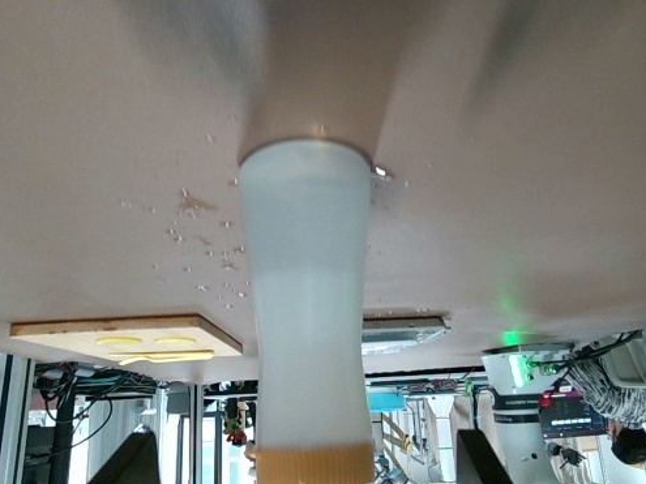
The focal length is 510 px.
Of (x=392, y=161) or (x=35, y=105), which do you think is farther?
(x=392, y=161)

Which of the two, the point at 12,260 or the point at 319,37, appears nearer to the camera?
the point at 319,37

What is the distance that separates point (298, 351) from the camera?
0.219 metres

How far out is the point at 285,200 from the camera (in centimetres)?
23.9

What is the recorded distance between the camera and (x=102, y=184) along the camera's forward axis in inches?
11.12

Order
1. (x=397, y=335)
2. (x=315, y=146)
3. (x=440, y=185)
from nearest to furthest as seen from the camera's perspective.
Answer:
(x=315, y=146) → (x=440, y=185) → (x=397, y=335)

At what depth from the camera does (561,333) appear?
1064 mm

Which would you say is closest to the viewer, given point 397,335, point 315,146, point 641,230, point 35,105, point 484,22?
point 484,22

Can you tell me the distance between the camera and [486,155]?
269 mm

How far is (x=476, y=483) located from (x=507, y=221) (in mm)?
277

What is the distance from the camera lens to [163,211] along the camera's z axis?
0.325 meters

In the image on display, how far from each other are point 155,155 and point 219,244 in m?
0.142

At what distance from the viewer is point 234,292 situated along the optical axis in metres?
0.546

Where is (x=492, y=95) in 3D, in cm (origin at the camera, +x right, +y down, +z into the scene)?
(7.3, -6.3, 21.6)

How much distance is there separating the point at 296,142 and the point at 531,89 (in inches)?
4.23

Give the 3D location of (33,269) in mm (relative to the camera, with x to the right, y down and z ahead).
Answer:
(-244, 23, 433)

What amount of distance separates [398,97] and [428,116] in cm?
2.3

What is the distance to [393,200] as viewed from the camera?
32.2cm

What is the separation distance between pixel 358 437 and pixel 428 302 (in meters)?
0.453

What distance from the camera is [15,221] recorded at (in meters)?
0.329

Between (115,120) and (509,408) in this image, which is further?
(509,408)

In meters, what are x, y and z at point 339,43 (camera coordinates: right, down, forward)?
(0.006, -0.071, 0.182)
